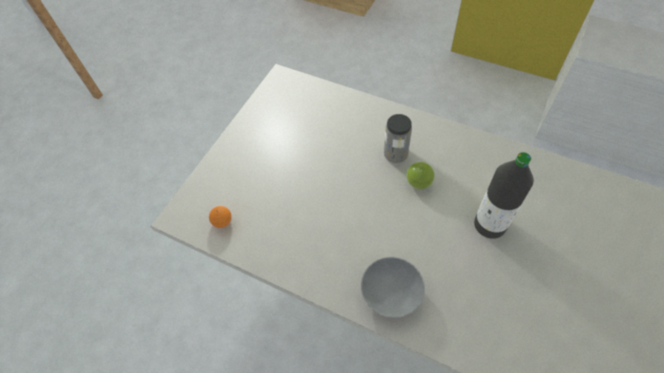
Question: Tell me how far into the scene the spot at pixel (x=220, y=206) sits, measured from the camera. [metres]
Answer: roughly 1.29 metres

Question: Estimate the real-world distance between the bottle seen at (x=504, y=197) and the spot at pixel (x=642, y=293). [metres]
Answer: roughly 0.45 metres

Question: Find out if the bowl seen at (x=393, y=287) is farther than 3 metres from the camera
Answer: no

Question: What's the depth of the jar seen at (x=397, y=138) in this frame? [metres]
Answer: roughly 1.30 metres

